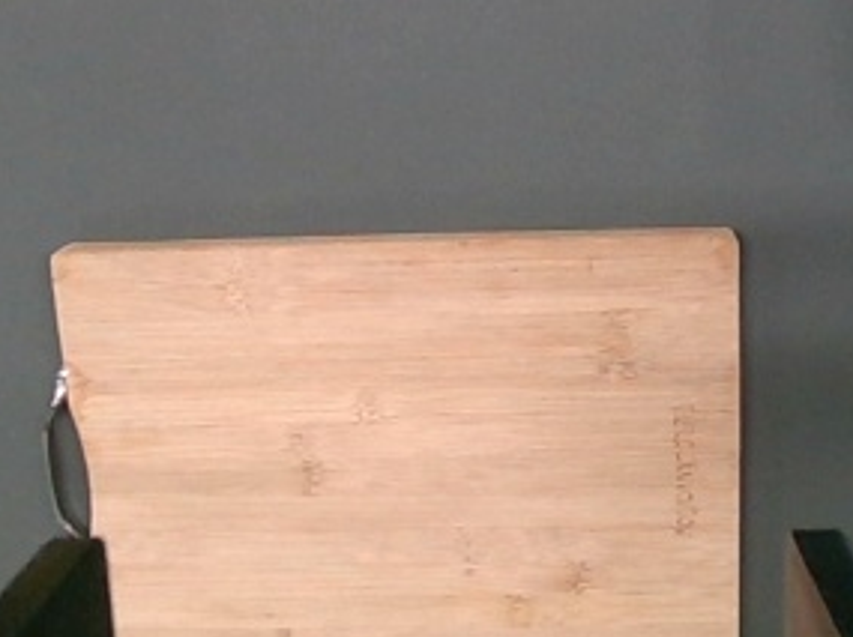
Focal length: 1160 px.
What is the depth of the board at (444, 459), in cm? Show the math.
Actual span ≈ 32.4 cm
Endpoints: (88, 459), (737, 459)
Span in pixels = 737 - 88 = 649 px
Distance from the camera = focal length * actual span / span in pixels = 1160 * 32.4 / 649 = 57.9 cm
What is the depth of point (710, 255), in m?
0.543
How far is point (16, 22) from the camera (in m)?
0.551
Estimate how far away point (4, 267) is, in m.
0.577
